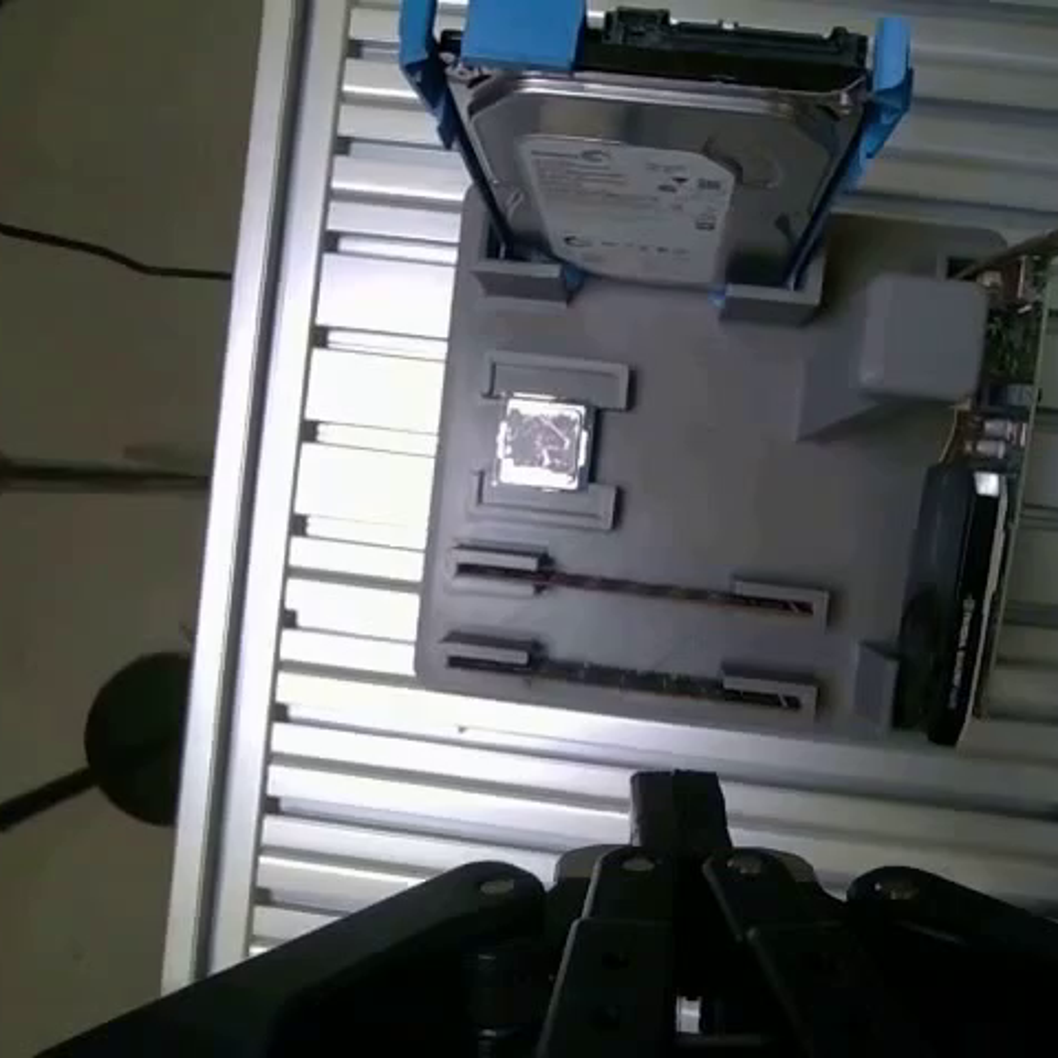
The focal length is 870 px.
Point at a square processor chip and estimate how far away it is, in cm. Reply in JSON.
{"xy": [543, 441], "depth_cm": 33.9}
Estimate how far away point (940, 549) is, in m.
0.29
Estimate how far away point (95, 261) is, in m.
1.20
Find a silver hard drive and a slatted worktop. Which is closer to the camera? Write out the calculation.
Silver hard drive: at (638, 179), depth ≈ 24.7 cm
Slatted worktop: at (347, 761), depth ≈ 36.9 cm
Compare the depths: 24.7 < 36.9
Closer: silver hard drive
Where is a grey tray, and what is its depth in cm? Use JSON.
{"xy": [735, 486], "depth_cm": 34.7}
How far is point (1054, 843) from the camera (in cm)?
35.2
